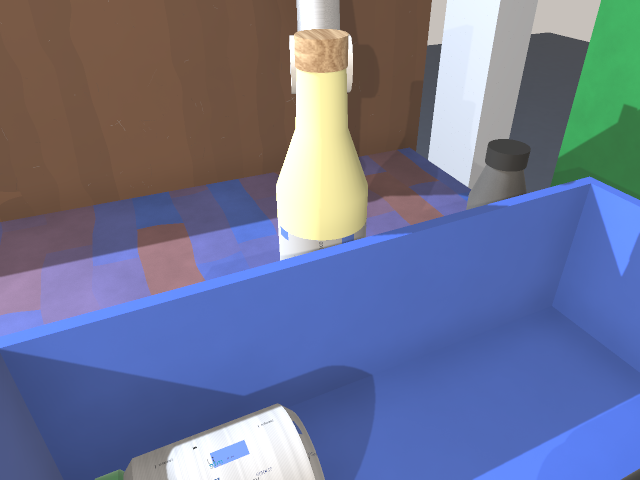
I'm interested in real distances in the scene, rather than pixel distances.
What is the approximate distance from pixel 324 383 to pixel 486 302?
14.0cm

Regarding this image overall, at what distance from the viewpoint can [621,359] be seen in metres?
0.377

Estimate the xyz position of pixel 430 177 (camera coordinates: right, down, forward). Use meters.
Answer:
(0.143, -0.081, 0.646)

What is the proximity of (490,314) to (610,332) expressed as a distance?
0.089 metres

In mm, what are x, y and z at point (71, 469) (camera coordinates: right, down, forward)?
(-142, 131, 286)

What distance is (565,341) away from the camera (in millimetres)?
394

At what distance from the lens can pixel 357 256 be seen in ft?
0.983

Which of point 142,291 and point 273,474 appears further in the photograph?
point 142,291

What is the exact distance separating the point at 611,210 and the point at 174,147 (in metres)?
0.457

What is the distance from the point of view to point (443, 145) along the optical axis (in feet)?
5.191

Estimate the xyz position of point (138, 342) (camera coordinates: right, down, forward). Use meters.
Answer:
(-0.095, 0.054, 0.262)

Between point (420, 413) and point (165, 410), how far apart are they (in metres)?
0.166

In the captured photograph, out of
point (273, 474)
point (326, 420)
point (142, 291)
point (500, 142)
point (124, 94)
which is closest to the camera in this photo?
point (273, 474)

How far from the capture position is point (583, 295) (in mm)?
396

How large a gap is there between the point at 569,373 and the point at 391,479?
16.2 centimetres

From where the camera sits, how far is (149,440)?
301 mm

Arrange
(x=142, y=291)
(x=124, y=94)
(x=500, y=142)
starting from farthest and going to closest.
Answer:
(x=124, y=94) > (x=142, y=291) > (x=500, y=142)

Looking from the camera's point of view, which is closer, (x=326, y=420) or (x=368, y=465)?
(x=368, y=465)

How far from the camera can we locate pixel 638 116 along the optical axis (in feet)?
2.432

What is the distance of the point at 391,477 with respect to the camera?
0.983ft

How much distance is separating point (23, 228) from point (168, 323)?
37.9cm

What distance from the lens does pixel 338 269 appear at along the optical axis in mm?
298

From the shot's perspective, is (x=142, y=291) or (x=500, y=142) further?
(x=142, y=291)
